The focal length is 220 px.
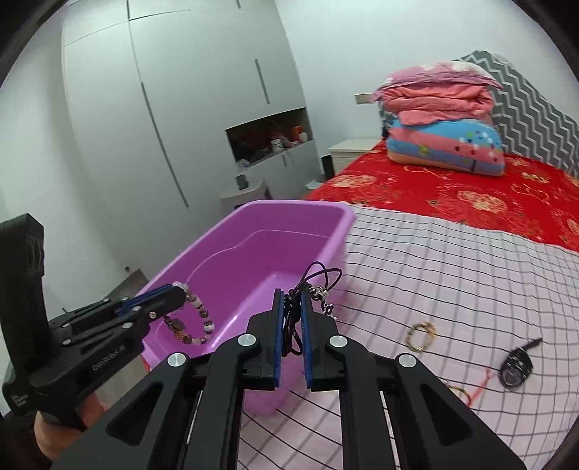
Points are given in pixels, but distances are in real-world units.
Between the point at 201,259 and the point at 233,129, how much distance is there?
186.5 cm

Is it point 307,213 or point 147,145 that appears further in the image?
point 147,145

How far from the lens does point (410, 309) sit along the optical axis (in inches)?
14.36

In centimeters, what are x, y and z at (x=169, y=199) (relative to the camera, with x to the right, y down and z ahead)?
(-82.7, -31.8, 132.5)

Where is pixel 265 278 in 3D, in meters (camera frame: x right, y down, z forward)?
(-0.063, 0.077, 0.530)

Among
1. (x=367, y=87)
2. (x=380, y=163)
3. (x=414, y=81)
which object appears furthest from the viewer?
(x=367, y=87)

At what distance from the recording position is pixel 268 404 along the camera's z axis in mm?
249

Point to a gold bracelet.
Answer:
(422, 336)

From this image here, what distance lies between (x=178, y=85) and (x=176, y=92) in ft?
0.206

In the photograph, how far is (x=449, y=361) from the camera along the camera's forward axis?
0.258 m

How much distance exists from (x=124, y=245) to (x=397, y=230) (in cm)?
206.6

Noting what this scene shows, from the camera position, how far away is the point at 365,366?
0.200 ft

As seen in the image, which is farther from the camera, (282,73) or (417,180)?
(282,73)

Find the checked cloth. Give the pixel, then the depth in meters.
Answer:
(452, 260), 0.423 meters

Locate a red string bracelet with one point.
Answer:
(469, 397)

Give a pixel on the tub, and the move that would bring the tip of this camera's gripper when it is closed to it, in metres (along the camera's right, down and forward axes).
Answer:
(308, 212), offset (0.030, -0.100, 0.275)

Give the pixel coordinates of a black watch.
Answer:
(516,367)

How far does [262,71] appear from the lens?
1508 millimetres

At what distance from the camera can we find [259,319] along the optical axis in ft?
0.301

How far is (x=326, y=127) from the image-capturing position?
2048 mm

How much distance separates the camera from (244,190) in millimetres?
1357

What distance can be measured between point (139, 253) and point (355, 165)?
147.2 centimetres

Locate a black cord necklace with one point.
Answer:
(318, 275)
